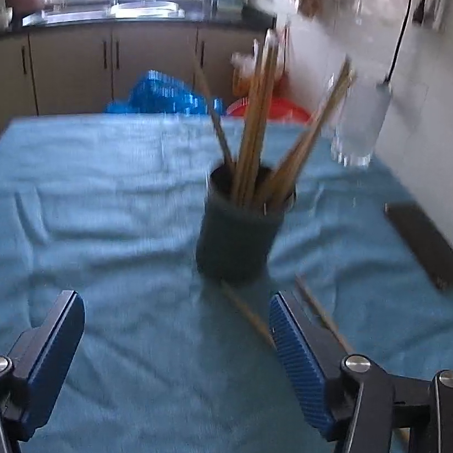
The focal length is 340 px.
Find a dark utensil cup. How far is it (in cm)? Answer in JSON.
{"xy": [236, 237], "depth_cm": 29.2}
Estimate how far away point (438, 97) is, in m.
0.51
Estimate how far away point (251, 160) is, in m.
0.31
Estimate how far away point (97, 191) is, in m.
0.44
